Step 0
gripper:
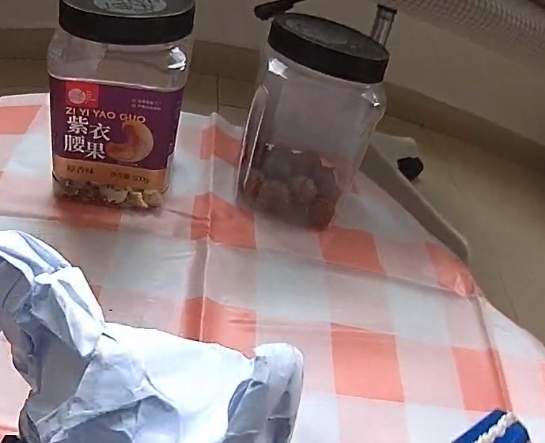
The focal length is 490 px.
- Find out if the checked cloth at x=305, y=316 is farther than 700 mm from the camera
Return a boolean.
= False
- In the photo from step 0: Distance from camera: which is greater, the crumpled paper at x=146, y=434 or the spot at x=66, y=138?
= spot at x=66, y=138
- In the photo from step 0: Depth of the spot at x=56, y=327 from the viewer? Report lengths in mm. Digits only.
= 93
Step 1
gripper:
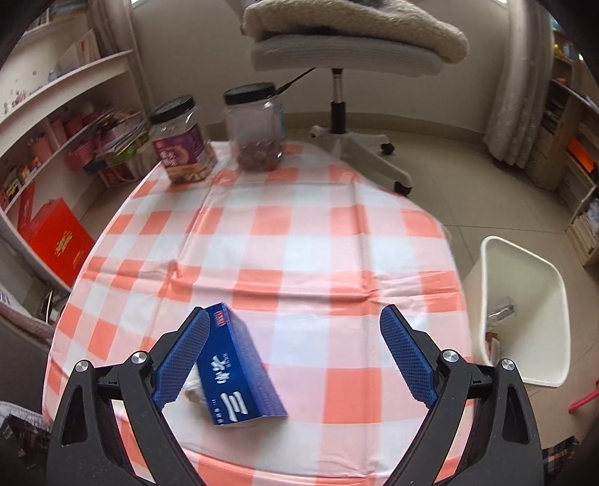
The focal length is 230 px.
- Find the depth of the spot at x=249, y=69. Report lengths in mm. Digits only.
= 914
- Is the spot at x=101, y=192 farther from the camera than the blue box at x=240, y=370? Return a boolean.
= True
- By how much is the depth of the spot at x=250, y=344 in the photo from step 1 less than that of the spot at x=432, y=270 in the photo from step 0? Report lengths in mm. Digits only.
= 221
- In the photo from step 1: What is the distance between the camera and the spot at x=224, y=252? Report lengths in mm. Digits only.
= 306
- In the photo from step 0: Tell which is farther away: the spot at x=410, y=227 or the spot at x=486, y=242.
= spot at x=486, y=242
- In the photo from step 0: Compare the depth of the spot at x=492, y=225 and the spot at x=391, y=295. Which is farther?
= spot at x=492, y=225
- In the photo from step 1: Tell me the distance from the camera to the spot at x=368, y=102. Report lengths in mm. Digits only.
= 1027
